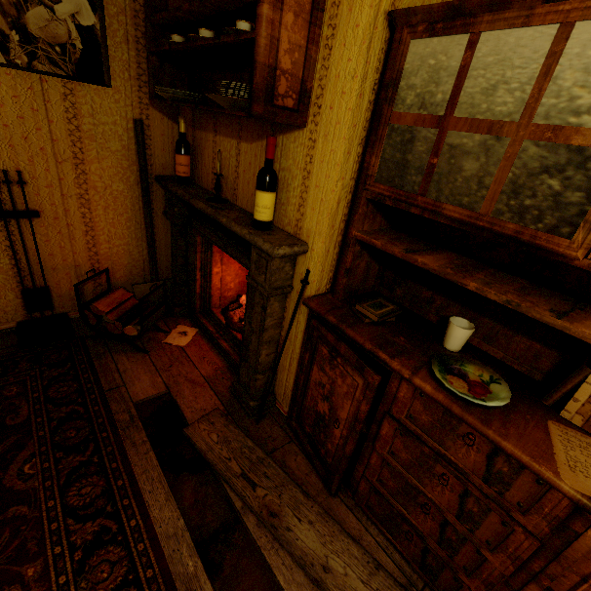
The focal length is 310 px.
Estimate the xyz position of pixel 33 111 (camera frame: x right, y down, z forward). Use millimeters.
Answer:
(-1687, -1185, 2021)

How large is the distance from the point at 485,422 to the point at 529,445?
0.14 m

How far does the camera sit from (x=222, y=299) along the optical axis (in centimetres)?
300

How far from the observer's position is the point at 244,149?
1941mm

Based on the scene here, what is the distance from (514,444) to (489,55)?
125 centimetres

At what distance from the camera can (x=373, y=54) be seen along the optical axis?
4.10 feet

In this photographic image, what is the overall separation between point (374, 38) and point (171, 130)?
1.92 meters

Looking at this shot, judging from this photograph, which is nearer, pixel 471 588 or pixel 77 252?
pixel 471 588

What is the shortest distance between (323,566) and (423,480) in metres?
0.61

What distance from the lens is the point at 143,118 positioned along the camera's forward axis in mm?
2407

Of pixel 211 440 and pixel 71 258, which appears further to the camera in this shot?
pixel 71 258

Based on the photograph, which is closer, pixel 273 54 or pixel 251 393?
pixel 273 54

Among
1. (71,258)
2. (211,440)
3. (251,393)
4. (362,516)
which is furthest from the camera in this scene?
(71,258)

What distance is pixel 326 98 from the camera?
1.39 meters

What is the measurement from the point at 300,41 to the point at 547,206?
1.15 m

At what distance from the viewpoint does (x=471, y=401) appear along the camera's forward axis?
46.4 inches

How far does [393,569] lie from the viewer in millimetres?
1486

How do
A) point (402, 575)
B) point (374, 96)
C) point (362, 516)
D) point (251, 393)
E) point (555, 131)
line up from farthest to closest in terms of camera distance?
point (251, 393), point (362, 516), point (402, 575), point (374, 96), point (555, 131)

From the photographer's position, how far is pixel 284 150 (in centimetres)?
166

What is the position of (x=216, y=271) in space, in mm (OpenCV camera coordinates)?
(-700, -214, 2797)

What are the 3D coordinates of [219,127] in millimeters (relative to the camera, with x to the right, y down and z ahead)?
(-510, -1138, 2109)

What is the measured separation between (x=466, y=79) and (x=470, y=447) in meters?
1.30

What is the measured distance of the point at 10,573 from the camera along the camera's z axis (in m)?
1.27
